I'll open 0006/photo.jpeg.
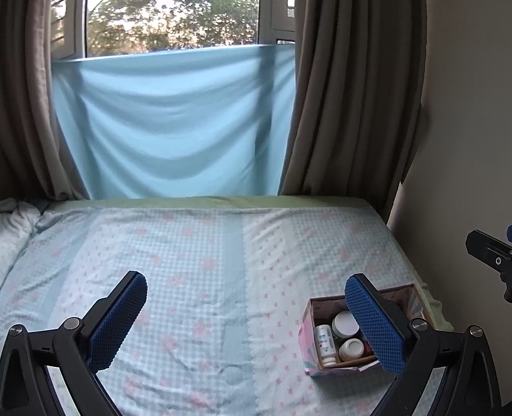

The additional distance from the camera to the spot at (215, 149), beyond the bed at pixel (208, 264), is 40cm.
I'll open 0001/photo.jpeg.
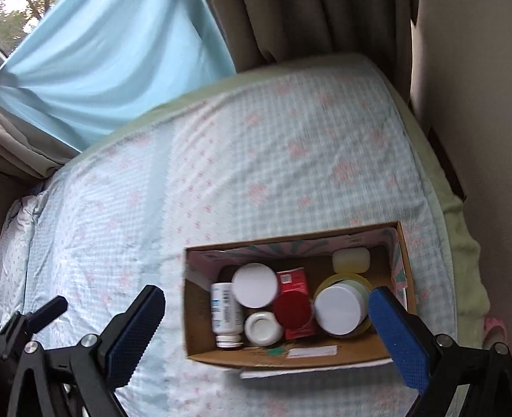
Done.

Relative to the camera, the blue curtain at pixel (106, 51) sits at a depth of 68cm.
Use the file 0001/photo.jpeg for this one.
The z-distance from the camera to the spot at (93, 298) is 53cm.
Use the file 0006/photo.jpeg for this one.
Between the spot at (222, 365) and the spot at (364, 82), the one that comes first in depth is the spot at (222, 365).
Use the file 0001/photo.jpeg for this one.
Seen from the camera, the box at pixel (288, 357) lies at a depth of 27cm.
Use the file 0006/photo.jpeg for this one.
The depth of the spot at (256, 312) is 58cm.
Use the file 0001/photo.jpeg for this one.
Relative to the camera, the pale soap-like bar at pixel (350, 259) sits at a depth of 33cm.
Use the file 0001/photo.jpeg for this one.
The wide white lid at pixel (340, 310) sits 28cm from the camera.
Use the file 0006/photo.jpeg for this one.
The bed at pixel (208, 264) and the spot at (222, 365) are 32cm apart.
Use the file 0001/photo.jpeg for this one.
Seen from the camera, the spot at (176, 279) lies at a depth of 46cm.
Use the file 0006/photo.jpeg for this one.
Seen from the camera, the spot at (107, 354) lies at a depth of 6cm.
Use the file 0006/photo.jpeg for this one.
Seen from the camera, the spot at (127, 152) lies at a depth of 105cm.
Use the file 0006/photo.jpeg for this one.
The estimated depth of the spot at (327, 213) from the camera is 91cm.
